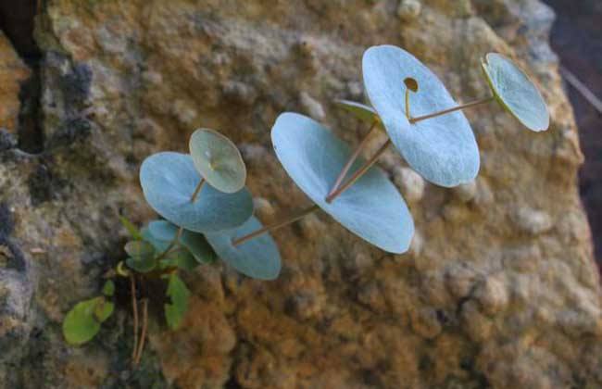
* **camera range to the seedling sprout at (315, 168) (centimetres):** 41.5
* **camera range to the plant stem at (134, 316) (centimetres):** 44.5
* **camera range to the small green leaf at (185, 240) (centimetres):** 42.7
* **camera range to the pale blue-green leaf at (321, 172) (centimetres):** 41.8
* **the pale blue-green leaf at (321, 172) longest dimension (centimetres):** 7.6
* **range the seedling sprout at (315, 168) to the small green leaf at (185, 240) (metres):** 0.066
